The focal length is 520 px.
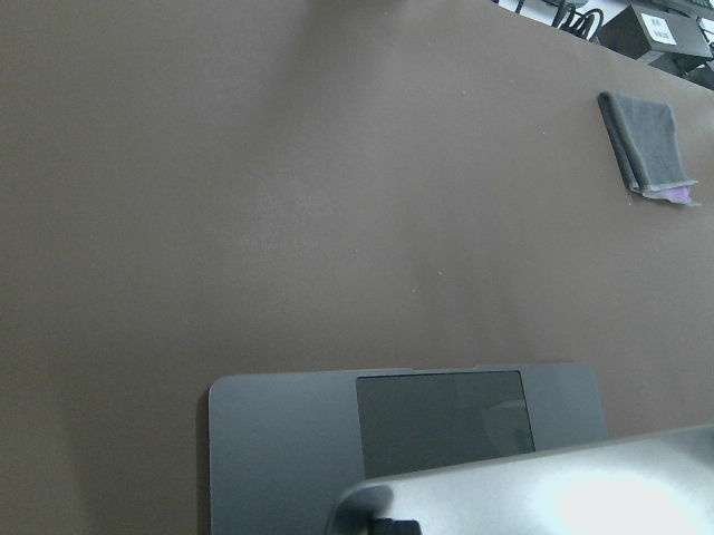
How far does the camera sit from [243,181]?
31.4 cm

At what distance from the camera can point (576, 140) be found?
1.718ft

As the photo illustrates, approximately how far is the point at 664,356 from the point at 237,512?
16.62 inches

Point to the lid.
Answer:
(558, 489)

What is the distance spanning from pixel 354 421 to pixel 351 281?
8.7 cm

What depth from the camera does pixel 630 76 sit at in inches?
25.04

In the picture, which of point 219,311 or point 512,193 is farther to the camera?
point 512,193

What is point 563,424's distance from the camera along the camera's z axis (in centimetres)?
37.9

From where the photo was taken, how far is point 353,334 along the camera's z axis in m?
0.320

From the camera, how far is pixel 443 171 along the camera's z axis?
16.07 inches

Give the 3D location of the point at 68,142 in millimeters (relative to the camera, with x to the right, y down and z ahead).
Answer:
(-149, -67, 268)

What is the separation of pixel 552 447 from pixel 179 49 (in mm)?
364

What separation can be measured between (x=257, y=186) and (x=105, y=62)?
107 millimetres

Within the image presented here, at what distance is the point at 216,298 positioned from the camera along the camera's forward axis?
0.929 feet

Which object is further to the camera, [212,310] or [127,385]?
[212,310]

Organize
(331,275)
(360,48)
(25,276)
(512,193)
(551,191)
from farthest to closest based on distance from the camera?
(551,191) > (512,193) > (360,48) > (331,275) > (25,276)

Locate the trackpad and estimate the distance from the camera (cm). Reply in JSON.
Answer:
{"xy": [440, 418], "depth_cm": 32.4}

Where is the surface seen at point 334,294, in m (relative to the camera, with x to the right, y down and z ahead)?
(-0.015, 0.015, 0.322)

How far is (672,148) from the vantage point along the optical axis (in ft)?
2.016
